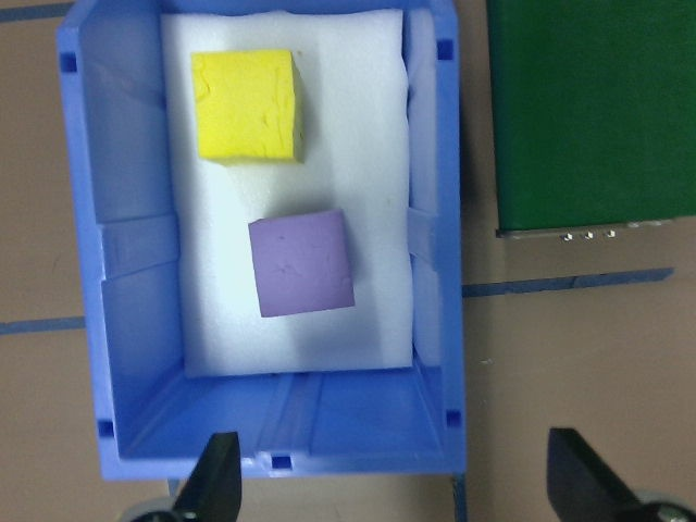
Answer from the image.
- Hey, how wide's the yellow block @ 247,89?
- 6.1 cm
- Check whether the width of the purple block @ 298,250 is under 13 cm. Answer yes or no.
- yes
